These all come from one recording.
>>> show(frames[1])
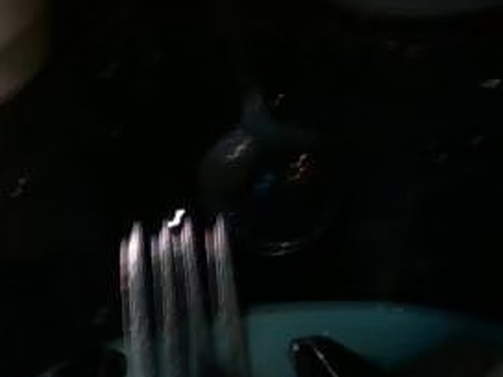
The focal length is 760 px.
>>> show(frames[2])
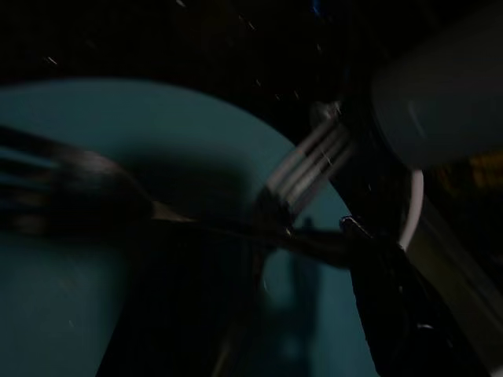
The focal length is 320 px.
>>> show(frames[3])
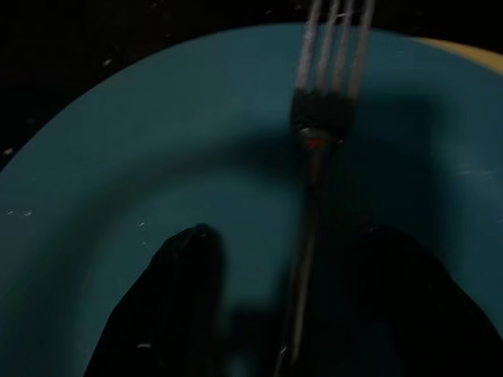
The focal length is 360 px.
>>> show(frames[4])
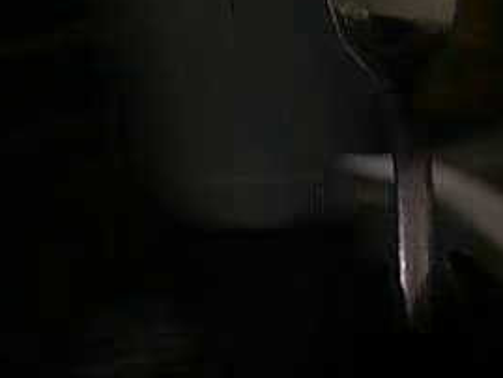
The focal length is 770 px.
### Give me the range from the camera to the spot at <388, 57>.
11.5 centimetres

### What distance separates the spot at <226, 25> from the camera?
30.1 centimetres

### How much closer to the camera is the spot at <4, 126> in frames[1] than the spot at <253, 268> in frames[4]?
8.2 centimetres

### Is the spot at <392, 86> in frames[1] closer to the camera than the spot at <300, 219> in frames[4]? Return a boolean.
true

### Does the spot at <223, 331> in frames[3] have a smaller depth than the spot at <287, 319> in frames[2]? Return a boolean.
true

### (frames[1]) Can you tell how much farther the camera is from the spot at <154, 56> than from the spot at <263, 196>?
5.5 centimetres

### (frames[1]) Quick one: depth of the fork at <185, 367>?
14.8 centimetres

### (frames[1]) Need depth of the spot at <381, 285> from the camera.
20.2 centimetres

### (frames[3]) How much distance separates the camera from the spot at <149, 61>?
12.9 centimetres

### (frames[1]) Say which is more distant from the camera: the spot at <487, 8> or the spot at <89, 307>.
the spot at <487, 8>

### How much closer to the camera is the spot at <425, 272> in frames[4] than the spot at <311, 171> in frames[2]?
5.1 centimetres

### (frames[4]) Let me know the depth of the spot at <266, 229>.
35.6 centimetres

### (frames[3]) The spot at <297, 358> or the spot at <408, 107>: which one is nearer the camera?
the spot at <297, 358>

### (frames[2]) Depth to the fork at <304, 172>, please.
14.4 centimetres

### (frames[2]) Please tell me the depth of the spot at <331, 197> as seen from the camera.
15.5 centimetres

